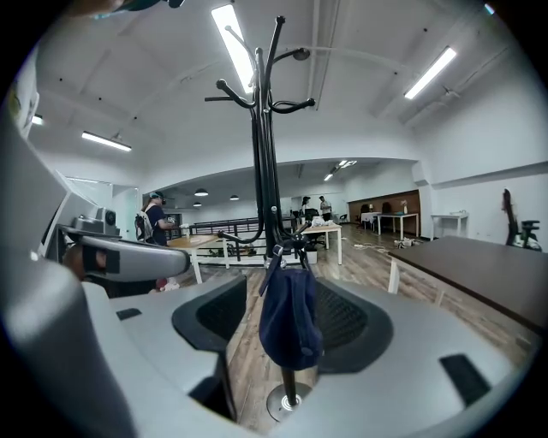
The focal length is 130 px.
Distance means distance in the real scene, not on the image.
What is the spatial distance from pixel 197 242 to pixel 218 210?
110.79 inches

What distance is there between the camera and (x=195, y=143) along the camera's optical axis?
8.439 ft

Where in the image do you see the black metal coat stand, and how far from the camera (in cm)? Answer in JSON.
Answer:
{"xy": [264, 170], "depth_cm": 26.9}

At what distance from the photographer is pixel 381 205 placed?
4.13 meters

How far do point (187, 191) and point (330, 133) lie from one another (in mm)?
5203

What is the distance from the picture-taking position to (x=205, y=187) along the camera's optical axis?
440.5 cm

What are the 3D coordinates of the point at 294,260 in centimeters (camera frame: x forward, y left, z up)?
(278.0, -42.3, -98.0)

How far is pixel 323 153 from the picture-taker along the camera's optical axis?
245.3cm

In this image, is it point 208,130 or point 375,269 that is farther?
point 208,130

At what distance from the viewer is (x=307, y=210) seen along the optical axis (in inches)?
143.37

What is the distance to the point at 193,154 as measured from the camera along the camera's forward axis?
8.646 feet

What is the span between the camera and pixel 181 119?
2281 mm

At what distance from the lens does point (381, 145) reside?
2218 millimetres

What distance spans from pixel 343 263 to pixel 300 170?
396.9 centimetres

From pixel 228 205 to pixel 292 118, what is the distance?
339.3 centimetres

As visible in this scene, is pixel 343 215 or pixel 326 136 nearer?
pixel 326 136

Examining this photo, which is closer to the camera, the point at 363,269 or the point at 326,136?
the point at 363,269

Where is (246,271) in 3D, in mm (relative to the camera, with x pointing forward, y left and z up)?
(2478, 608, -1122)
